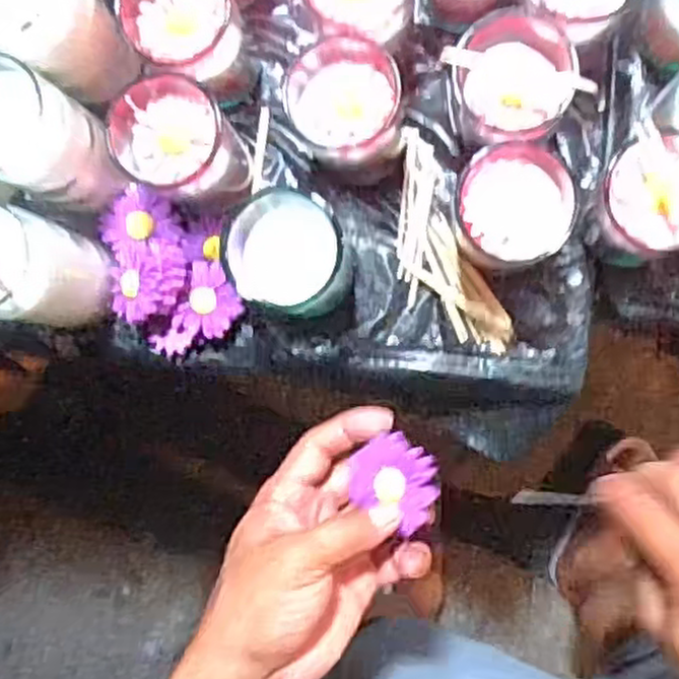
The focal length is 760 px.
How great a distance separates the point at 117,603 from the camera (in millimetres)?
1314

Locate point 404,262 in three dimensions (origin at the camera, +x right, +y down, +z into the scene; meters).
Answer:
(0.046, -0.054, 0.527)

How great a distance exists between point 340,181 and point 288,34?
0.400 feet

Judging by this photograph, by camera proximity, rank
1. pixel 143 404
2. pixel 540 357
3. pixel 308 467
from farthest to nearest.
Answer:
pixel 143 404 → pixel 540 357 → pixel 308 467

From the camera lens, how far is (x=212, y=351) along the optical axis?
0.547 metres

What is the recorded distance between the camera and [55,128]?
1.502 ft

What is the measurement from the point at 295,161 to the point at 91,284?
16.4 centimetres

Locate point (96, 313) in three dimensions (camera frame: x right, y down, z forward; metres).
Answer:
(-0.165, -0.018, 0.532)

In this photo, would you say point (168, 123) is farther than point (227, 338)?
No

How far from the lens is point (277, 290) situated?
0.518 meters

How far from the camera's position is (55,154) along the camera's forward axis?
1.530ft

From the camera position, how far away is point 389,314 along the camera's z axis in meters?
0.532

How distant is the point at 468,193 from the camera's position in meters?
0.455

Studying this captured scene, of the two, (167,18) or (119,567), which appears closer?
(167,18)

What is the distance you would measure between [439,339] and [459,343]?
0.54 inches

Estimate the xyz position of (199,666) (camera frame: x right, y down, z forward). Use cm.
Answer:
(-6.5, 15.4, 36.5)

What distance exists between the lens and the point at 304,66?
527mm

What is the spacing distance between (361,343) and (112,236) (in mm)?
191

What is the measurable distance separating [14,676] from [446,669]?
101.5 cm

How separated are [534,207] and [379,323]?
138 millimetres

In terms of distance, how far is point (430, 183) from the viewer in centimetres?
52.9

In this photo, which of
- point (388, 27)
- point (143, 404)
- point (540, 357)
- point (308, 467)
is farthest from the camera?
point (143, 404)

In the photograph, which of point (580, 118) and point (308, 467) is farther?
point (580, 118)
